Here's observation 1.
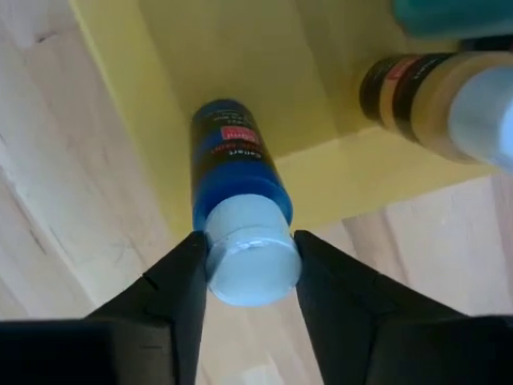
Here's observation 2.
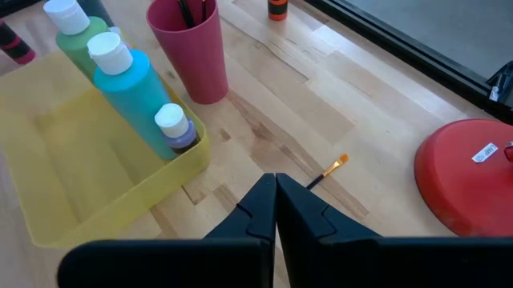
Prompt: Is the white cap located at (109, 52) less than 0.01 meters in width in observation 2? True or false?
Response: False

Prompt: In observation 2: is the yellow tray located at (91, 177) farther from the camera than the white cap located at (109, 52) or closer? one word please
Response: Farther

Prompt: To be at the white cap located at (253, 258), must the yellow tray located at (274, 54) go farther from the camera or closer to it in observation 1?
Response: Closer

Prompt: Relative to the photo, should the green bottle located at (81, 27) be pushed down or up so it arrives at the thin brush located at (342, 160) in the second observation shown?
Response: Down

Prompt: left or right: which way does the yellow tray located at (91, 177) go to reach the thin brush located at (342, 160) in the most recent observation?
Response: Right

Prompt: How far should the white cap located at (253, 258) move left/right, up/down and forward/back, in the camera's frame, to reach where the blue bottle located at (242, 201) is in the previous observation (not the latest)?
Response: Left 0.003 meters, up 0.015 meters, forward 0.013 meters

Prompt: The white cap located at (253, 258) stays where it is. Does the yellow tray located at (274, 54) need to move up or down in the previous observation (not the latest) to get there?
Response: Down

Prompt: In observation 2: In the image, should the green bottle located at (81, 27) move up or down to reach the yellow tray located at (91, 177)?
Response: Down

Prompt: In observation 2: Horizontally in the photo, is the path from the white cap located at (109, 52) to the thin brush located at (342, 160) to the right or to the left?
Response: Right

